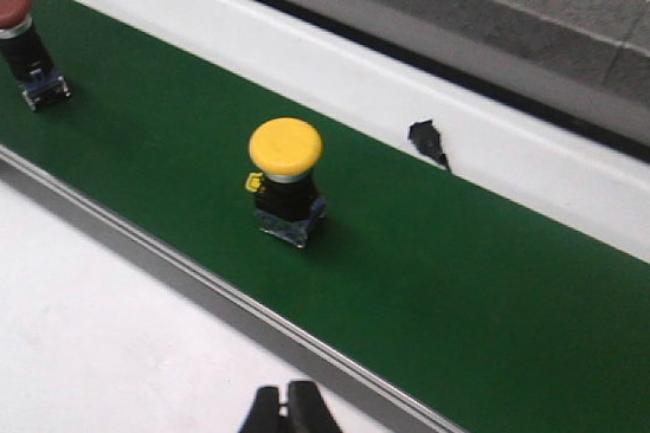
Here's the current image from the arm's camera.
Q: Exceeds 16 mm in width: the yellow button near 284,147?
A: Yes.
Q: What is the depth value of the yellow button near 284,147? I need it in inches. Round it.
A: Approximately 11 in.
